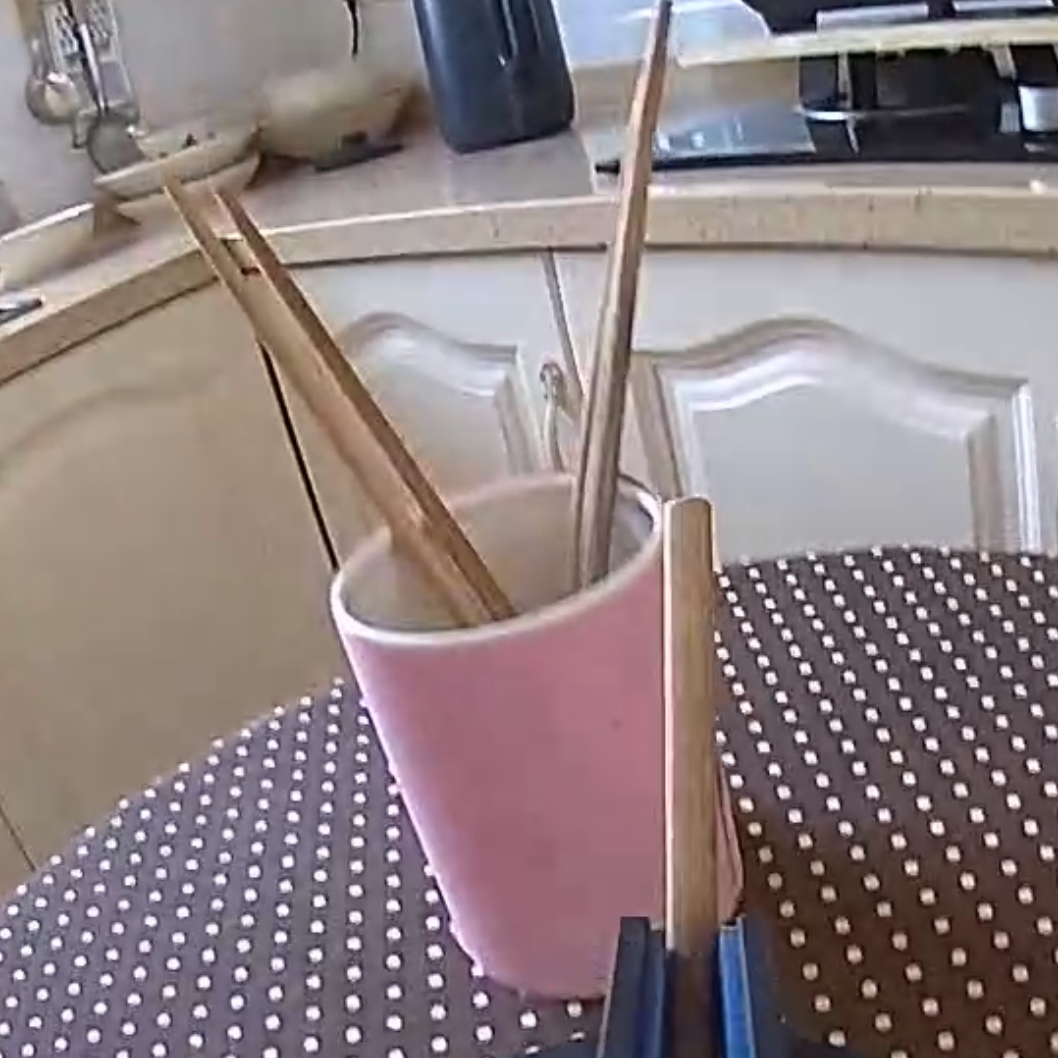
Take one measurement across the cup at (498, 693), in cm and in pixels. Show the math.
Physical size ≈ 12.9 cm
Endpoints: (496, 486), (502, 984)
Size in the image = √((502 − 496)² + (984 − 486)²) = 498 px
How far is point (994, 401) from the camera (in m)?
0.69
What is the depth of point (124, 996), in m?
0.32
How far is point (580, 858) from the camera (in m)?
0.28
